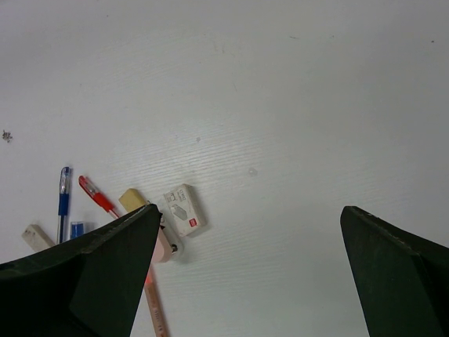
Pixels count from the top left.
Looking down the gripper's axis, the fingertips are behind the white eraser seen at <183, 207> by 11.9 centimeters.
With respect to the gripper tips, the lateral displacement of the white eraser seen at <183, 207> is 7.6 centimeters to the left.
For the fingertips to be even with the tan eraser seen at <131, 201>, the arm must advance 13.6 centimeters.
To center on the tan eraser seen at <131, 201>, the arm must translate left.
